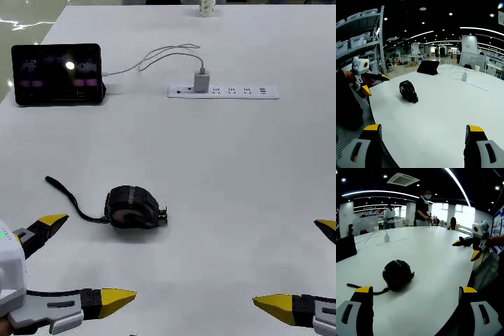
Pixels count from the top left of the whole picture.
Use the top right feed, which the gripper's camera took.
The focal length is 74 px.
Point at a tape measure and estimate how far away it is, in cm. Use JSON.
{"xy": [408, 90], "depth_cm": 31.1}
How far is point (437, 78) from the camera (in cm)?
56.5
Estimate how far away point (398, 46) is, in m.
4.785
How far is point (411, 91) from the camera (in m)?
0.316
